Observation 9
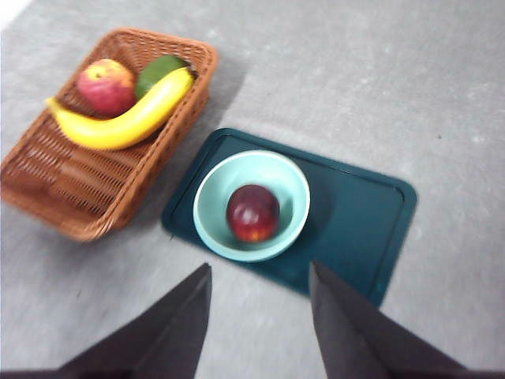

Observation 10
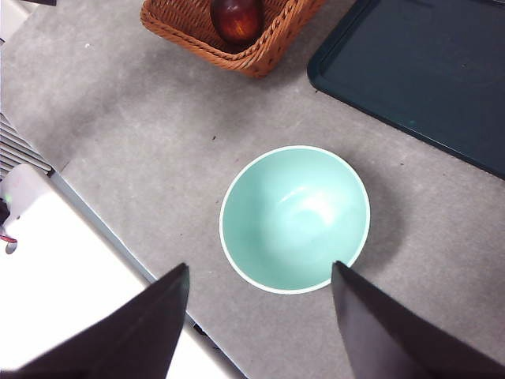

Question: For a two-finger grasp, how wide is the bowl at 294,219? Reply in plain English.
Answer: Roughly 11.7 cm.

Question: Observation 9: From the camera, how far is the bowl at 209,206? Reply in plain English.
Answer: It's 38.6 cm away.

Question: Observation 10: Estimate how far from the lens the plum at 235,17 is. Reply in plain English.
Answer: About 37.8 cm.

